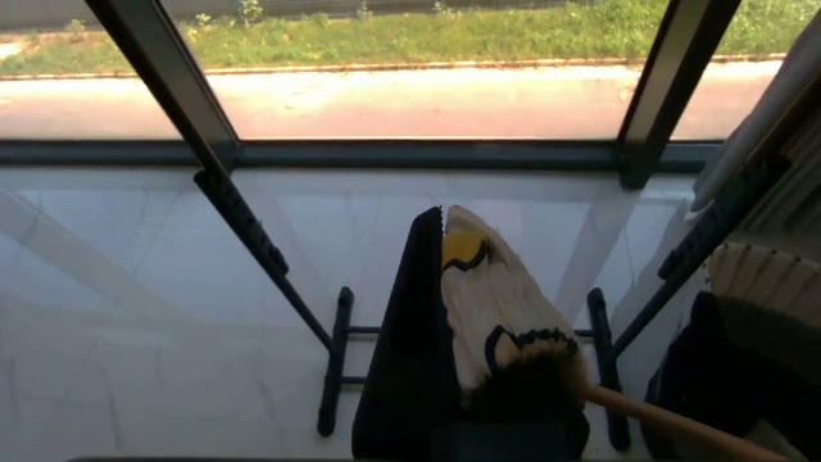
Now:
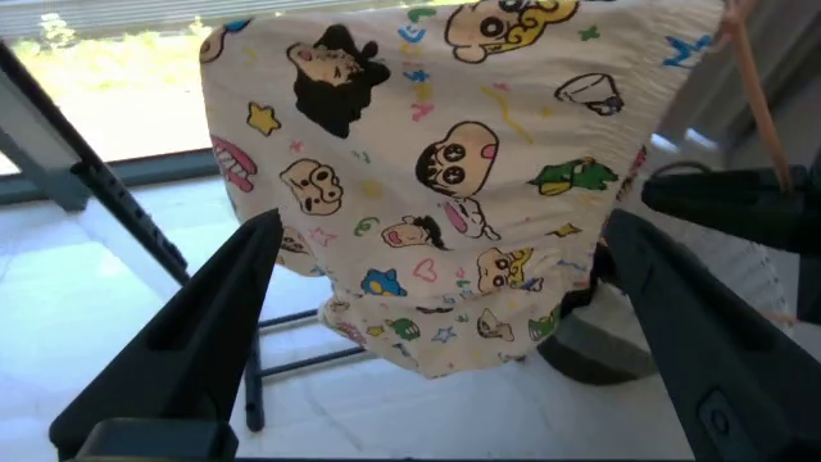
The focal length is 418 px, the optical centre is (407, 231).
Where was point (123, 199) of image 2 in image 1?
[246, 202]
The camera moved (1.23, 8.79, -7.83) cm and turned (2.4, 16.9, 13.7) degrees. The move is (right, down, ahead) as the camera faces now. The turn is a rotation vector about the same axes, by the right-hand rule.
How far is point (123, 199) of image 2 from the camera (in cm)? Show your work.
In image 1: (246, 202)
Lens distortion: small
Corrected for the turn = (246, 202) rotated by (-2.4, -16.9, -13.7) degrees = (81, 278)
Shift in y = 278 - 199 = 79 px
Pixels from centre = 278 - 231 = 47 px
Depth = (focal length · move down - pixels from centre · move ahead) / shift = (418 · 8.79 - 47 · (-7.83)) / 79 = (3674.22 - (-368.01)) / 79 = 4042.23 / 79 = 51.2 cm
